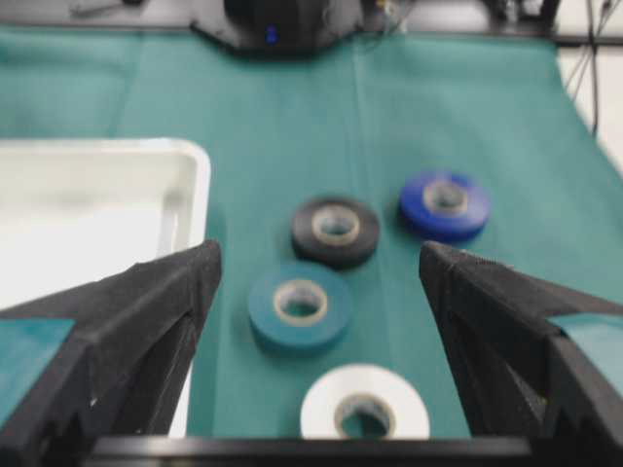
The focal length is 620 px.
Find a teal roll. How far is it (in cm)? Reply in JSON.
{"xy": [299, 302], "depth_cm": 45.1}
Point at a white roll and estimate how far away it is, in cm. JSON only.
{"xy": [368, 389], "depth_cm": 38.0}
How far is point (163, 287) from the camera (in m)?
0.12
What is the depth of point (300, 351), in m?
0.41
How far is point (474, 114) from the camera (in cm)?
63.8
